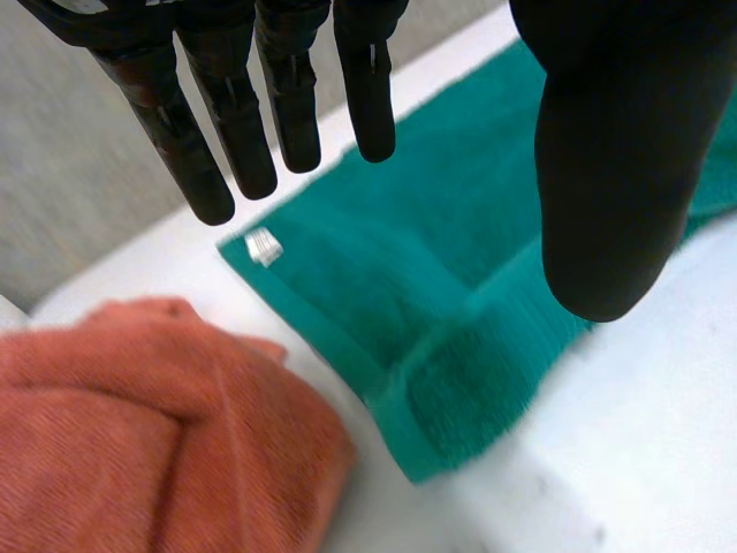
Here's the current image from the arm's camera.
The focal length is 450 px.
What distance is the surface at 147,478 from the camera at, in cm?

Approx. 20.3 cm.

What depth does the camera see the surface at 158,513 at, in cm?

Approx. 20.0 cm.

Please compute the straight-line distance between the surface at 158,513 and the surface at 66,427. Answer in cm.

Approx. 5.6 cm.

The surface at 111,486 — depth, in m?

Approx. 0.192 m.

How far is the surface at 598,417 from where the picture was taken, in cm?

Approx. 18.5 cm.

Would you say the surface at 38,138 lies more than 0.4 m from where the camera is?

Yes.

